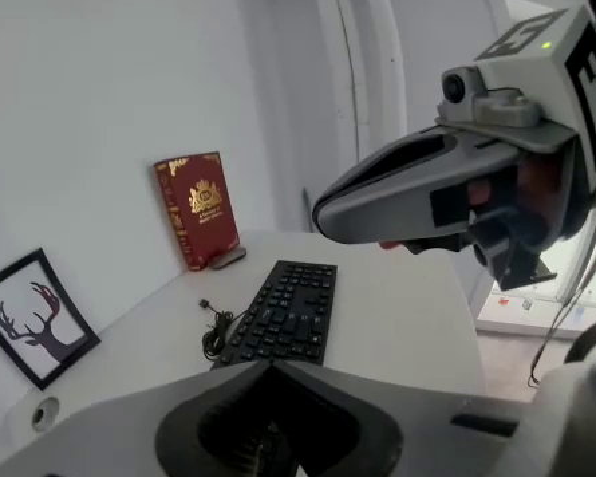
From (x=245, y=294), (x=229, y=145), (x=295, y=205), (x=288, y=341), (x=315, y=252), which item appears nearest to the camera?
(x=288, y=341)

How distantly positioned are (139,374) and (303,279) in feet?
1.042

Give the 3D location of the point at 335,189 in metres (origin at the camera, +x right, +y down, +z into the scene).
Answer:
(0.019, -0.025, 0.104)

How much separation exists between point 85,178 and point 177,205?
19.7 centimetres

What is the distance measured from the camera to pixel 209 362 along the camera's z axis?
23.2cm

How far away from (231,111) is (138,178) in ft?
1.335

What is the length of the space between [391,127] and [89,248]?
0.980 meters

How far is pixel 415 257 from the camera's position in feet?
1.425

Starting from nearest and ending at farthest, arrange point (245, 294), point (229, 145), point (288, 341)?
point (288, 341)
point (245, 294)
point (229, 145)

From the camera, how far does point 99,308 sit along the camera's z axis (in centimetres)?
26.8

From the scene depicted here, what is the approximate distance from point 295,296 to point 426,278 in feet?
0.849

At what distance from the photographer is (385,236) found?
0.090m

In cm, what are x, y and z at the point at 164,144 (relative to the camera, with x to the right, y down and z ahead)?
(-30.6, -23.2, 39.4)

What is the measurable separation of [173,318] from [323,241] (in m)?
0.403

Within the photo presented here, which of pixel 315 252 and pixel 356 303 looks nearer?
pixel 356 303

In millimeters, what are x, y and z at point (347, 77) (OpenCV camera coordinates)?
(208, -621, 683)

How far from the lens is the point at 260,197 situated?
0.807m

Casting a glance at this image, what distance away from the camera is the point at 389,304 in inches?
12.45

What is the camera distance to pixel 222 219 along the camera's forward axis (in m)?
0.525

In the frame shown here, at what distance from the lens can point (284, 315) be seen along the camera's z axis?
0.293 metres

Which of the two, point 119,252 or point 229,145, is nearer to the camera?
point 119,252

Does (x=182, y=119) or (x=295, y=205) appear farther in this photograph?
(x=295, y=205)

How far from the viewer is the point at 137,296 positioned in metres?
0.350
